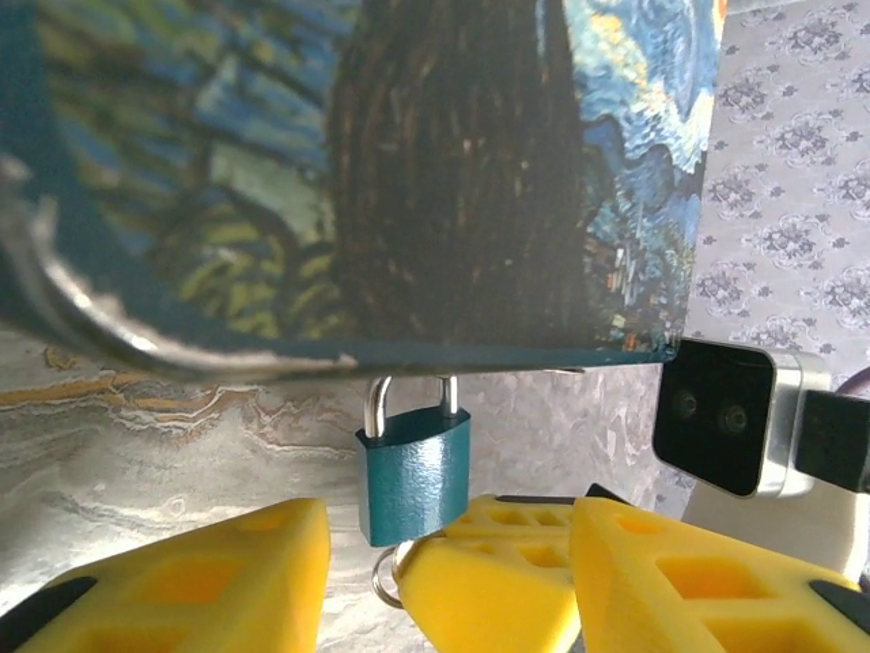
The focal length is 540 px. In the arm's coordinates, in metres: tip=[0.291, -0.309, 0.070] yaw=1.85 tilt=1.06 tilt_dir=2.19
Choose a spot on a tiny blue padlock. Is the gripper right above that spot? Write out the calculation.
Tiny blue padlock: pixel (415, 456)
Where the gripper would land: (360, 500)
Error right in the image: about 0.009 m
Error up in the image: about 0.007 m
Image right, in the arm's axes = (cos(yaw), sin(yaw)) = (cos(1.85), sin(1.85)) = (-0.276, 0.961)
Image up, in the arm's axes = (-sin(yaw), cos(yaw)) = (-0.961, -0.276)
Move = error right * image right + error up * image up = 0.009 * (-0.276, 0.961) + 0.007 * (-0.961, -0.276) = (-0.009, 0.007) m
New position = tip + move = (0.291, -0.309) + (-0.009, 0.007) = (0.282, -0.302) m
Length of the move = sqrt((-0.009)^2 + 0.007^2) = 0.011 m
Lined up (within 0.02 m)? 0.011 < 0.02, so yes
